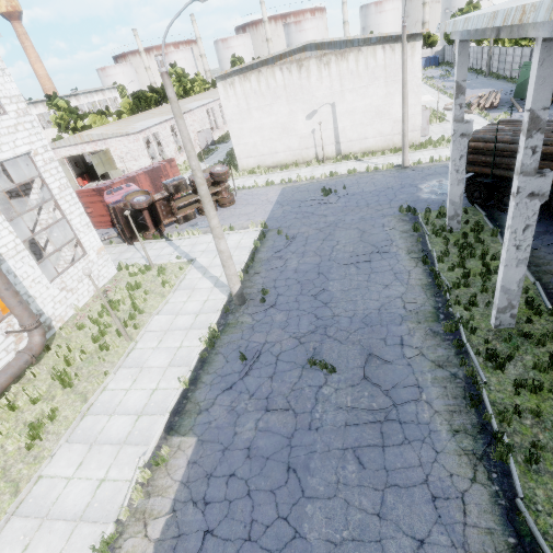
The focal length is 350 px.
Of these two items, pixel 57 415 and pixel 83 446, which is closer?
pixel 83 446

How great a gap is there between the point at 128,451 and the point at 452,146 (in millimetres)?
16204

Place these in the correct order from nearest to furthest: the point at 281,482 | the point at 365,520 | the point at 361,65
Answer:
the point at 365,520 → the point at 281,482 → the point at 361,65

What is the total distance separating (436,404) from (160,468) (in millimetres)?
7504

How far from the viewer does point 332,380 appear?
10444 mm

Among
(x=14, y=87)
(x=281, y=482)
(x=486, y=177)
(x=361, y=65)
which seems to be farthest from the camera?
(x=361, y=65)

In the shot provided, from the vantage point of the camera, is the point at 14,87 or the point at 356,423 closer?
the point at 356,423

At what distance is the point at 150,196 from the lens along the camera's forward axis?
75.9ft

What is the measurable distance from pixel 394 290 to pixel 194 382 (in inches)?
321

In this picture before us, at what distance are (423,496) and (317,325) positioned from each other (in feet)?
21.3

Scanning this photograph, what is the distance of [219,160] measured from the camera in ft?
127

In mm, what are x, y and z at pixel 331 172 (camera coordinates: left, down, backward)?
(-4331, -8046, -27370)

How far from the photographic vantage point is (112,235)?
25577mm

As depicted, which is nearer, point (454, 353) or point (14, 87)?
point (454, 353)

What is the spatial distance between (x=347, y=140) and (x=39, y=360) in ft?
89.2

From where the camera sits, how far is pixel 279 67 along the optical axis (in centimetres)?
2882

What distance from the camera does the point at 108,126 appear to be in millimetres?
39190

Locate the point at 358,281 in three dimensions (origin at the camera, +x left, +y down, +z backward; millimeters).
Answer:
(-3492, 247, -14576)

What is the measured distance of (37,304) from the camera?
51.6ft

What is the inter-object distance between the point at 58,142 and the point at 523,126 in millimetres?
41268

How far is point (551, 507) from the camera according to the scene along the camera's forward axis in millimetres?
6481

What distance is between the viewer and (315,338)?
40.0ft

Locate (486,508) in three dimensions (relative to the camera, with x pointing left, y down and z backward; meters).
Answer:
(-4.30, 4.75, -6.73)
